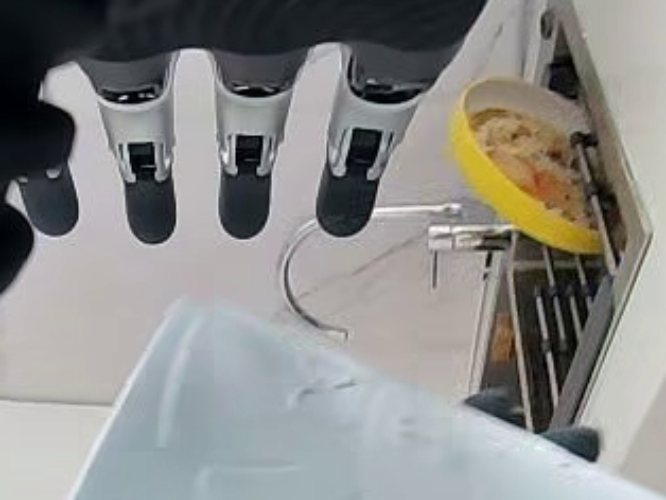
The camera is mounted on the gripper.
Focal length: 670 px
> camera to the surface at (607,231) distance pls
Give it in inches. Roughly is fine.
20 inches
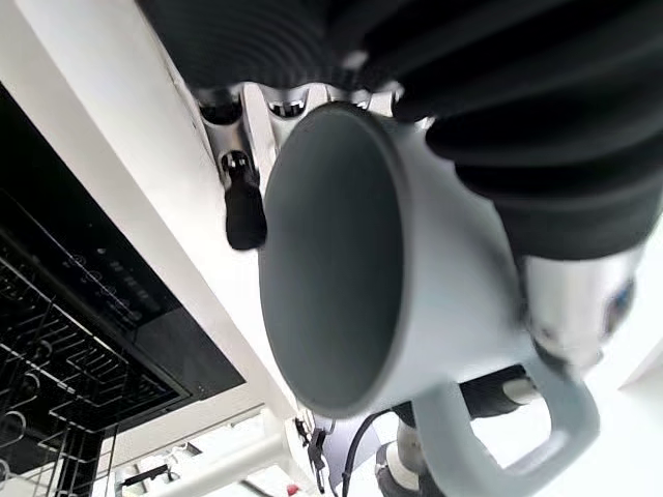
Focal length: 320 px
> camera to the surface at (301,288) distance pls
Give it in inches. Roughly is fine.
5 inches
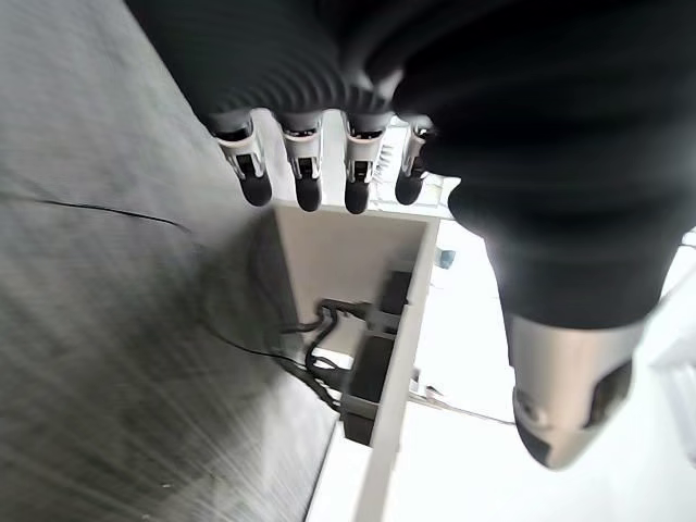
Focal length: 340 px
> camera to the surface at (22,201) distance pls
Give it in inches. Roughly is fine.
24 inches
